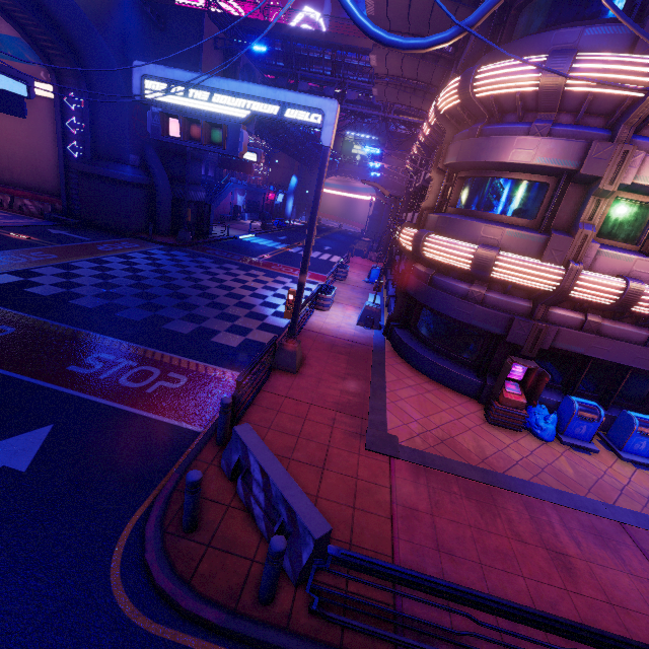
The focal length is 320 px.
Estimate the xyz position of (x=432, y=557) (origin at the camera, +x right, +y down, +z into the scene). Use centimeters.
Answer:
(178, 384, 536)

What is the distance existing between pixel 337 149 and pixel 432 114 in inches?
2389

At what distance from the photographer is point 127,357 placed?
30.2 feet

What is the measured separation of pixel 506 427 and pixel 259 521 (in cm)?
761

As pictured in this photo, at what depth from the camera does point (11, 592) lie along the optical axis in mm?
4008

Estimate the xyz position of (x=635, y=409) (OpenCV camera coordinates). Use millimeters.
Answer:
(10199, 2779, 10648)

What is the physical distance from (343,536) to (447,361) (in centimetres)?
752

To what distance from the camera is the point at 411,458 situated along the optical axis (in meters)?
7.42

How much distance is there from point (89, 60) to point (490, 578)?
29819mm

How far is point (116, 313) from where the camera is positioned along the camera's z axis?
1157 cm

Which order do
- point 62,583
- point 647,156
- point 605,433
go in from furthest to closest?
point 605,433 > point 647,156 > point 62,583

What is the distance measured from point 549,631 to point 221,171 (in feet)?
187

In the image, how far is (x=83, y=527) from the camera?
4.86 metres

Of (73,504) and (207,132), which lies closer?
(73,504)

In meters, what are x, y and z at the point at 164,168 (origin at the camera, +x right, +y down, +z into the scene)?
(-12.51, -12.19, 25.42)

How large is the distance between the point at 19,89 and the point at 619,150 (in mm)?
20840

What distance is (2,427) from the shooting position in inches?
244

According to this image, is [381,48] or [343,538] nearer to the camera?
[343,538]

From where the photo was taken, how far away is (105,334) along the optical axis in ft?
33.3

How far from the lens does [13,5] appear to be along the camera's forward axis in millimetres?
16875

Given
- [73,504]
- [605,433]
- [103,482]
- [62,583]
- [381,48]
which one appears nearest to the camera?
[62,583]

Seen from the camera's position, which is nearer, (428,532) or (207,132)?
(428,532)

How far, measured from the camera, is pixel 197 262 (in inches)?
808
